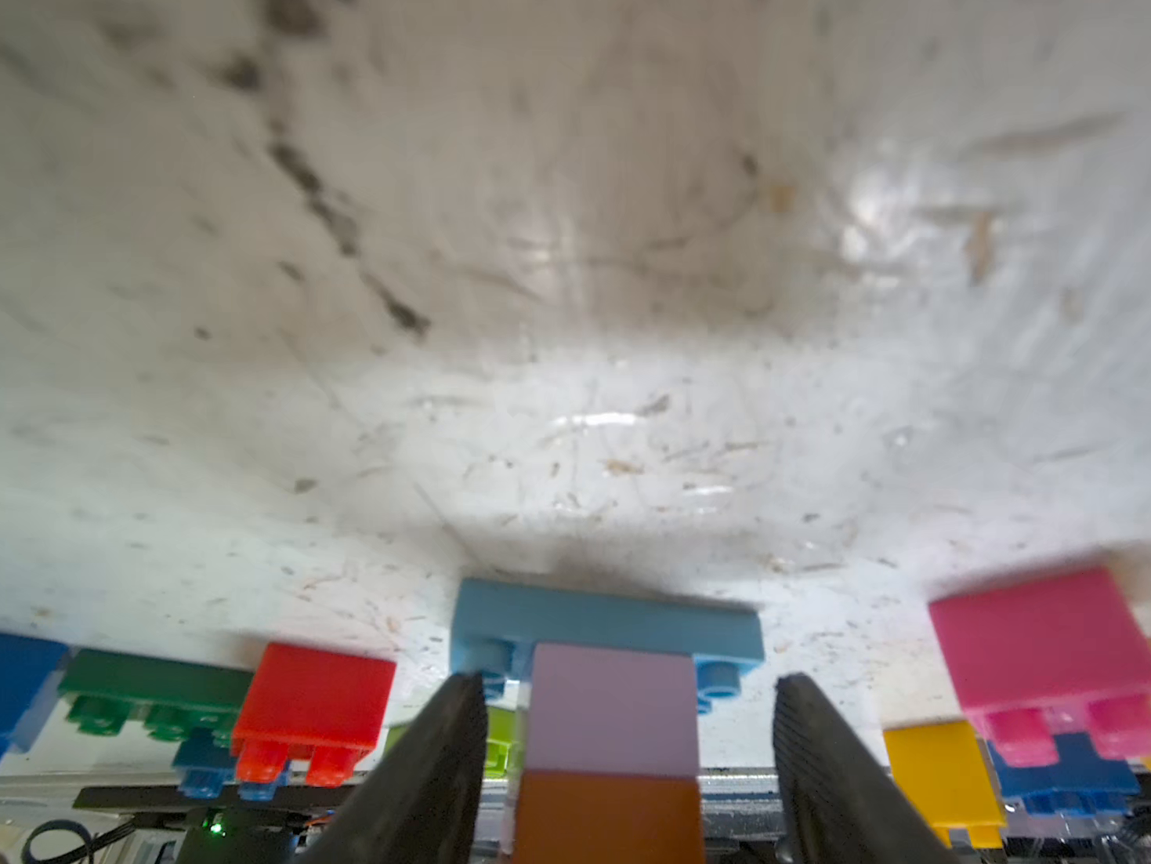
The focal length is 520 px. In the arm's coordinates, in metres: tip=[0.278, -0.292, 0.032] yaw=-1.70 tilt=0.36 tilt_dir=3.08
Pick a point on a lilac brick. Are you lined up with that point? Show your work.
Lilac brick: pixel (613, 705)
Going straight down, the gripper lands at: (630, 702)
Gap right in the picture ≈ -0.003 m
Gap up in the picture ≈ 0.001 m
Picture right, in the arm's axes = (cos(yaw), sin(yaw)) = (cos(-1.70), sin(-1.70)) = (-0.129, -0.992)
Picture up, in the arm's axes = (-sin(yaw), cos(yaw)) = (0.992, -0.129)
Move = gap right · picture right + gap up · picture up = -0.003 · (-0.129, -0.992) + 0.001 · (0.992, -0.129) = (0.001, 0.003) m
Goal = tip + move = (0.278, -0.292) + (0.001, 0.003) = (0.279, -0.289) m
Distance to move = √(0.001² + 0.003²) = 0.003 m
Lined up (within 0.02 m)? 0.003 < 0.02, so yes
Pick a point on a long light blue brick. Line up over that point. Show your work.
Long light blue brick: pixel (605, 615)
Going straight down, the gripper lands at: (630, 702)
Gap right in the picture ≈ -0.004 m
Gap up in the picture ≈ 0.003 m
Picture right, in the arm's axes = (cos(yaw), sin(yaw)) = (cos(-1.70), sin(-1.70)) = (-0.129, -0.992)
Picture up, in the arm's axes = (-sin(yaw), cos(yaw)) = (0.992, -0.129)
Move = gap right · picture right + gap up · picture up = -0.004 · (-0.129, -0.992) + 0.003 · (0.992, -0.129) = (0.003, 0.004) m
Goal = tip + move = (0.278, -0.292) + (0.003, 0.004) = (0.281, -0.288) m
Distance to move = √(0.003² + 0.004²) = 0.005 m
Lined up already (within 0.02 m)? 0.005 < 0.02, so yes
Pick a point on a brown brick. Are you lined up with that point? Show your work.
Brown brick: pixel (607, 823)
Going straight down, the gripper lands at: (630, 702)
Gap right in the picture ≈ -0.004 m
Gap up in the picture ≈ -0.002 m
Picture right, in the arm's axes = (cos(yaw), sin(yaw)) = (cos(-1.70), sin(-1.70)) = (-0.129, -0.992)
Picture up, in the arm's axes = (-sin(yaw), cos(yaw)) = (0.992, -0.129)
Move = gap right · picture right + gap up · picture up = -0.004 · (-0.129, -0.992) + (-0.002) · (0.992, -0.129) = (-0.001, 0.004) m
Goal = tip + move = (0.278, -0.292) + (-0.001, 0.004) = (0.277, -0.288) m
Distance to move = √((-0.001)² + 0.004²) = 0.004 m
Lined up (within 0.02 m)? 0.004 < 0.02, so yes
